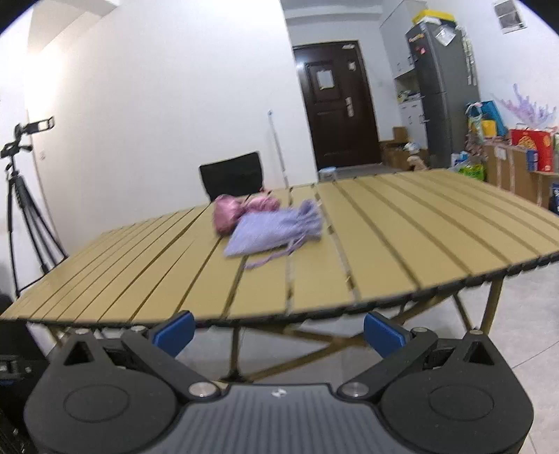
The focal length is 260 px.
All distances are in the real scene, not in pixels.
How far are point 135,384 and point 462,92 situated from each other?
3006 mm

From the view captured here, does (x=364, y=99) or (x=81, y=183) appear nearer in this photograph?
(x=81, y=183)

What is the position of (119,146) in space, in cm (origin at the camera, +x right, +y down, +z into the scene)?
(-134.1, -88.4, 172.6)

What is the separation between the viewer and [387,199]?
45.1 centimetres

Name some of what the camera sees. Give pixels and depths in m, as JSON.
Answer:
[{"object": "grey fridge", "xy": [444, 87], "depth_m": 1.776}, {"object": "lilac pouch", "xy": [276, 229], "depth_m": 0.328}, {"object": "dark door", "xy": [337, 105], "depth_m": 3.479}, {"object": "pink pouch", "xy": [229, 211], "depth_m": 0.404}]

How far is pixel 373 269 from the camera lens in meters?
0.249

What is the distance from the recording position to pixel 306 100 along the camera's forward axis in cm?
348.2

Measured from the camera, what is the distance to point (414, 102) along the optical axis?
2.842m

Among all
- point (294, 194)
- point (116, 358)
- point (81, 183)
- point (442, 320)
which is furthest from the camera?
point (81, 183)

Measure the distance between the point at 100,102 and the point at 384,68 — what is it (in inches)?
154.47

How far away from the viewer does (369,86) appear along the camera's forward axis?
3294mm

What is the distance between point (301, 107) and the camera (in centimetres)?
159.9

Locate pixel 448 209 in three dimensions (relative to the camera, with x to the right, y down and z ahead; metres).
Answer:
(0.271, -0.070, 0.355)

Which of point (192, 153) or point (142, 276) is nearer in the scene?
point (142, 276)

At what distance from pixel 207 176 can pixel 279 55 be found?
3.406 feet

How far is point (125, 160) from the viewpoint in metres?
1.779

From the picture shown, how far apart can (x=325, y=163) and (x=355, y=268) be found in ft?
12.860

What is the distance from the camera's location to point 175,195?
189.3 cm
